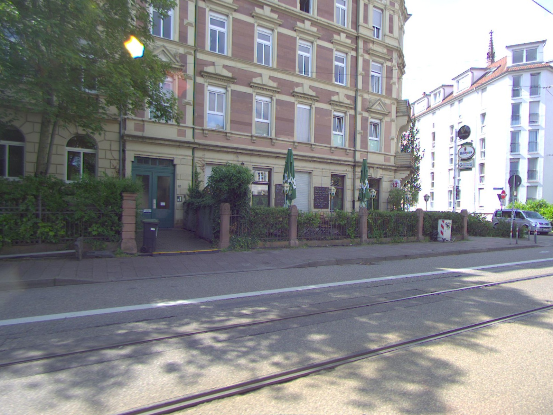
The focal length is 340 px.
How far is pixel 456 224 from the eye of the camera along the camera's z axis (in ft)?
58.0

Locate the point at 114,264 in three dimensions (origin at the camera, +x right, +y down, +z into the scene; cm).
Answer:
(-394, 134, 840)

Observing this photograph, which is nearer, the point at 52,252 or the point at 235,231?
the point at 52,252

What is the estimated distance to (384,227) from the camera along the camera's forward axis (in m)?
15.0

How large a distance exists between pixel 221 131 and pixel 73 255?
1005 centimetres

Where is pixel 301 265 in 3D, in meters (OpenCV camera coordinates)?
(0.69, 1.54, 9.33)

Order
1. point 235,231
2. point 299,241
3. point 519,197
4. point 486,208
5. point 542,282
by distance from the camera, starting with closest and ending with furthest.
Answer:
point 542,282 → point 235,231 → point 299,241 → point 519,197 → point 486,208

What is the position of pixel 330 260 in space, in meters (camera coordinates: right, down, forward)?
(1.62, 1.50, 10.05)

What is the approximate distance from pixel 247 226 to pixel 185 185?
19.5ft

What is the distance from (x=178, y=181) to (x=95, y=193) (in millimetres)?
6836

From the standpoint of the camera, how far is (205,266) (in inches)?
347

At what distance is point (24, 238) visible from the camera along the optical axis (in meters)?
8.81

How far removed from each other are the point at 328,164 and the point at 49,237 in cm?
1507

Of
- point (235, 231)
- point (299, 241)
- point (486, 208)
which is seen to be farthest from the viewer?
point (486, 208)

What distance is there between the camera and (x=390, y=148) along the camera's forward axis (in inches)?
901

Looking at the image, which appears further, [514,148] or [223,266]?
[514,148]

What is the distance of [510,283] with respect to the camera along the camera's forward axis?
23.0ft

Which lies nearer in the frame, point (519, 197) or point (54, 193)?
point (54, 193)

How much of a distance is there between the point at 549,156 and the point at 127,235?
4043 cm

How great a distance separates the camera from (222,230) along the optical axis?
11.1 m

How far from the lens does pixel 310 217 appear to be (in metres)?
12.9

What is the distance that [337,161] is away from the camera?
20782mm

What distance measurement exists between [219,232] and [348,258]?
417cm
